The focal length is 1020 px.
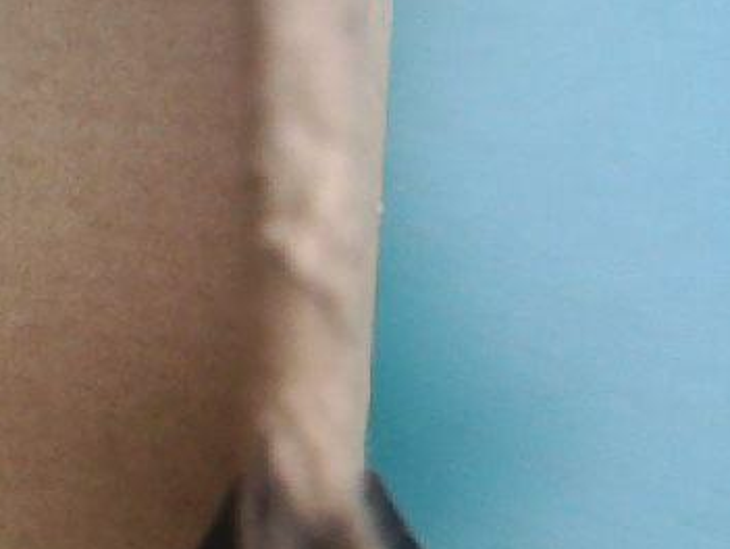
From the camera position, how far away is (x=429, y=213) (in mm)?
214

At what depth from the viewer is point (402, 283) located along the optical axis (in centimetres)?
21.5

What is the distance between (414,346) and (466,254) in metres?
0.022

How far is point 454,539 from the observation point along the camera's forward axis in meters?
0.216

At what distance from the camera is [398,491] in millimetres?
216

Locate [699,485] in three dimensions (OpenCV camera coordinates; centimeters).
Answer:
(6.8, 4.3, 21.6)

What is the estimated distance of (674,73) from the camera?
214 millimetres

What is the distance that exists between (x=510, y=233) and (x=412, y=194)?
0.022 meters

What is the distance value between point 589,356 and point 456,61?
0.067 m

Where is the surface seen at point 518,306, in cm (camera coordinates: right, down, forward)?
(3.2, 0.7, 21.5)

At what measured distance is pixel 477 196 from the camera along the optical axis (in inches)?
8.44

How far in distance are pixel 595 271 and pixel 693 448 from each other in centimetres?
4.1

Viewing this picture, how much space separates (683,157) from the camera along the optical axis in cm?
21.5

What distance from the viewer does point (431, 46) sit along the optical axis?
214 millimetres

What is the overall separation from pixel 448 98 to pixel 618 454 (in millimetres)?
81

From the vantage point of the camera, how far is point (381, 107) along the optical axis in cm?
21.0

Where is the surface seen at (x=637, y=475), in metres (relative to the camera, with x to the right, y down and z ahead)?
(0.056, 0.041, 0.216)

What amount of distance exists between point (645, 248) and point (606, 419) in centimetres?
3.6
